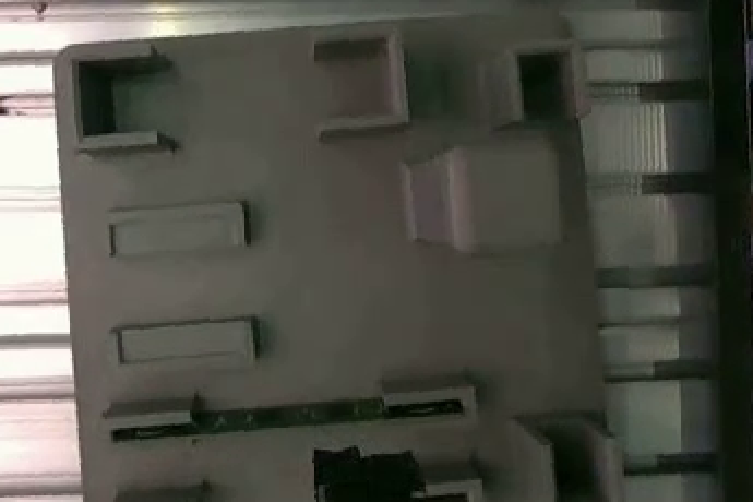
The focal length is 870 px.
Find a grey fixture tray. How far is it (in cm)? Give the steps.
Location: (293, 258)
Endpoints: (68, 301), (593, 258)
Size in pixels = sqrt((593 - 68)^2 + (301 - 258)^2) = 527 px
True size ≈ 21.7 cm
Distance from the camera = focal length * true size / size in pixels = 870 * 21.7 / 527 = 35.8 cm
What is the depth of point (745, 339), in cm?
34.8
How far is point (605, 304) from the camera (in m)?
0.364
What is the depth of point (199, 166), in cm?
35.4
